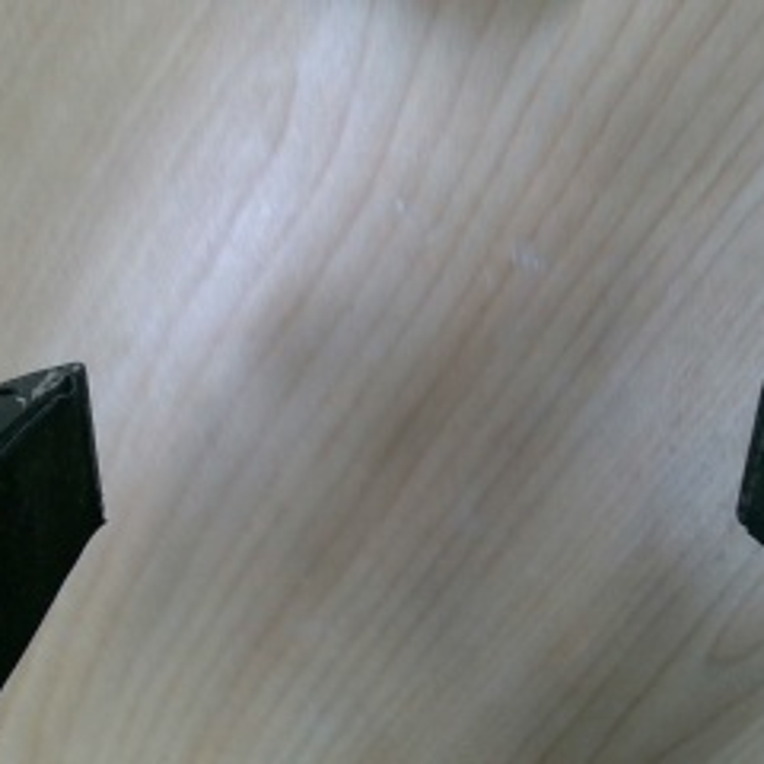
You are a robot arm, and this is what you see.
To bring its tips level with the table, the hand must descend 2 centimeters.
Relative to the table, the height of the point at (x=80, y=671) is 0 centimeters.
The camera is 13 centimeters above the table.
